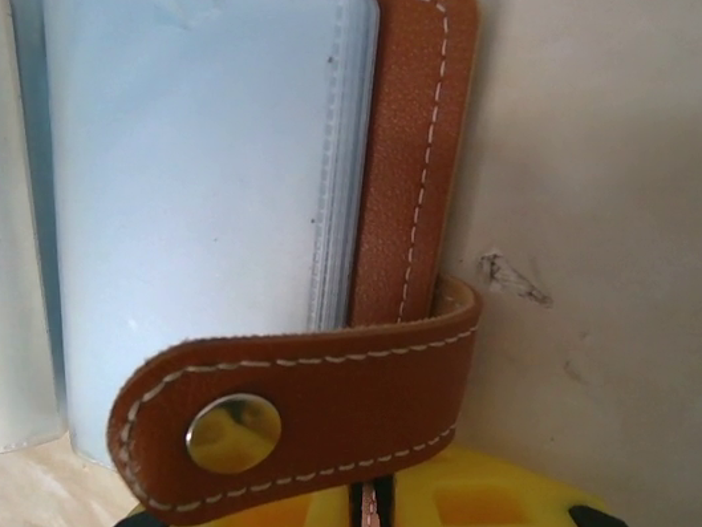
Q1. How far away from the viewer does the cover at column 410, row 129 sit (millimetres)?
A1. I'd estimate 70 millimetres.

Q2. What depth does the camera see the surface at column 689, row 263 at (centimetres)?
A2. Around 6.6 centimetres.

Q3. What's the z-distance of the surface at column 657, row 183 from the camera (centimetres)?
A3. Approximately 6.5 centimetres.

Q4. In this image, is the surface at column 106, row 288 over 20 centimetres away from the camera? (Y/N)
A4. N.

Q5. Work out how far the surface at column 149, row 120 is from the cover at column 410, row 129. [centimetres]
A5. It's about 4.3 centimetres.

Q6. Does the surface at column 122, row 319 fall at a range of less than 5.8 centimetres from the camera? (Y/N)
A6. N.

